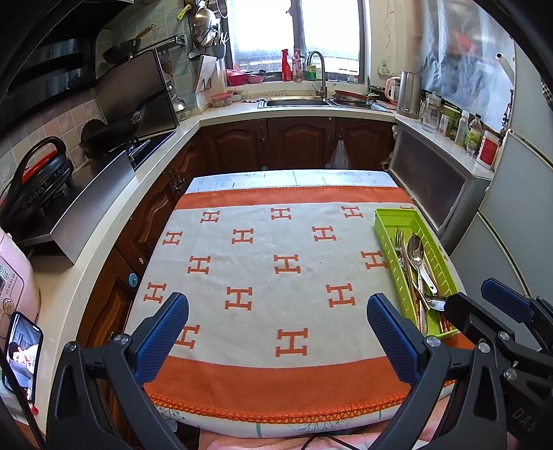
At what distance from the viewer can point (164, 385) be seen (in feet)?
0.77

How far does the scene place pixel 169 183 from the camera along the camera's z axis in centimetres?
69.3

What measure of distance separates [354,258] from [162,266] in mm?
397

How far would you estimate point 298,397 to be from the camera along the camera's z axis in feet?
0.75

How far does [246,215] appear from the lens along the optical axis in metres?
0.51

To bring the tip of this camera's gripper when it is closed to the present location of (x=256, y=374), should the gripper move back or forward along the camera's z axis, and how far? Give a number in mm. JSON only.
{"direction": "forward", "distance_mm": 126}

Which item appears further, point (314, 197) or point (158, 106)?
point (158, 106)

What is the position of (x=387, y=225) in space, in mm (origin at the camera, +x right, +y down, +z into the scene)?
(263, -23, 452)

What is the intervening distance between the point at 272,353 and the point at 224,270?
0.598 feet

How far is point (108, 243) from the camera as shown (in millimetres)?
356

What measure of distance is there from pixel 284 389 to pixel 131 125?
89.9 cm

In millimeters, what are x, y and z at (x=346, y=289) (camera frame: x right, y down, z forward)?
(124, 95, 349)

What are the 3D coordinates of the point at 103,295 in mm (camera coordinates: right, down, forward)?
(-380, 133, 344)

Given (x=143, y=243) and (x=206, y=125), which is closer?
(x=143, y=243)

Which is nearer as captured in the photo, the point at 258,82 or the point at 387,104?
the point at 387,104

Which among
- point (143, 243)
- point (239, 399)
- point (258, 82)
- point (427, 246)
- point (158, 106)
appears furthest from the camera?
point (258, 82)

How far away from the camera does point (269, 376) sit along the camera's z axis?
0.832 feet

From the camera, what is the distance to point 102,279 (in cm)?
34.7

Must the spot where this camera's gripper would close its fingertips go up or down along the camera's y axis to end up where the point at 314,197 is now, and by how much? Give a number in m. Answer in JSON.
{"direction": "up", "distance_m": 0.133}

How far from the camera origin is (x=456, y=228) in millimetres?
643

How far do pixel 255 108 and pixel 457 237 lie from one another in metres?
1.17

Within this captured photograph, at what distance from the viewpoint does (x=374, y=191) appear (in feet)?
1.83

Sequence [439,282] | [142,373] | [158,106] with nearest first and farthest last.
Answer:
[142,373] < [439,282] < [158,106]

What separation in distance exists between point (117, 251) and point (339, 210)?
1.812 feet

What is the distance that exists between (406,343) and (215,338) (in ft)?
0.98

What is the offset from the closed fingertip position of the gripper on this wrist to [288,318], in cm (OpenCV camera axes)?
(2.2, 9.8, 18.9)

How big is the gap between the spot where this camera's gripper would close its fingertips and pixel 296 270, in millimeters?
261
